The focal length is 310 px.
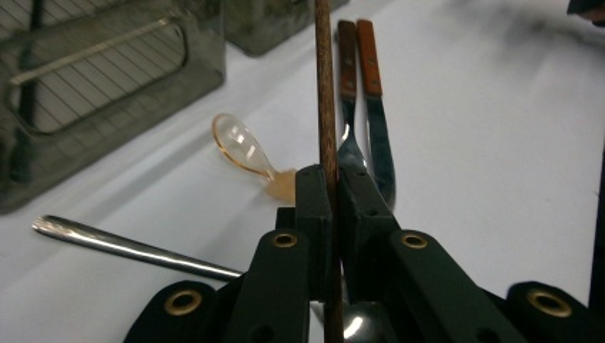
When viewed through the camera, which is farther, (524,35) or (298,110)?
(524,35)

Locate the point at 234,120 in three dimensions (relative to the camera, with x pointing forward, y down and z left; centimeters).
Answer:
(20.6, -3.4, 4.5)

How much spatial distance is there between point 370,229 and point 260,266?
0.091 feet

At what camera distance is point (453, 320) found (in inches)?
1.86

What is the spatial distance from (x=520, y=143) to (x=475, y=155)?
4.7 centimetres

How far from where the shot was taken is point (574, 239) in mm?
199

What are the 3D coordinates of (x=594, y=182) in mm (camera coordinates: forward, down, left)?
(233, 8, -221)

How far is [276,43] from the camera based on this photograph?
252 millimetres

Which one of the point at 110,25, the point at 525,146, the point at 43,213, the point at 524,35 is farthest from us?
the point at 524,35

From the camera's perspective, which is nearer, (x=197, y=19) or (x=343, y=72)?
(x=197, y=19)

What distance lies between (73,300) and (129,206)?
4.8cm

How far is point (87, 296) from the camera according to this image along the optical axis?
13.6 cm

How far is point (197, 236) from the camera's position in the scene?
160mm

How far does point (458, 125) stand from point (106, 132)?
241 millimetres

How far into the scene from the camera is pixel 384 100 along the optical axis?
0.244m

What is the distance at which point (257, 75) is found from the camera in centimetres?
23.5

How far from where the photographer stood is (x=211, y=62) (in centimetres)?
19.7

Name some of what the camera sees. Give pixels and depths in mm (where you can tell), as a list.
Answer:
- chopstick [326,92]
- fork [347,86]: 230 mm
